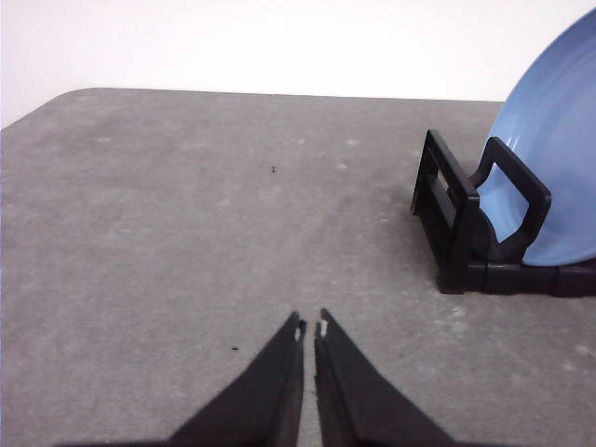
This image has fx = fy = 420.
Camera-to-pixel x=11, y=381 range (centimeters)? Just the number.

23.2

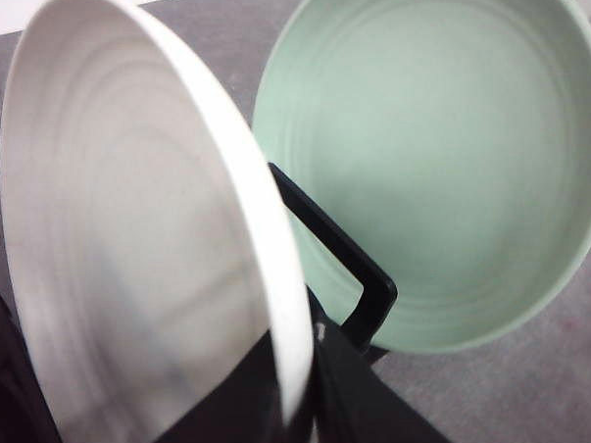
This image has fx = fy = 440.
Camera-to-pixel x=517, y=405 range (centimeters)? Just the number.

26.3

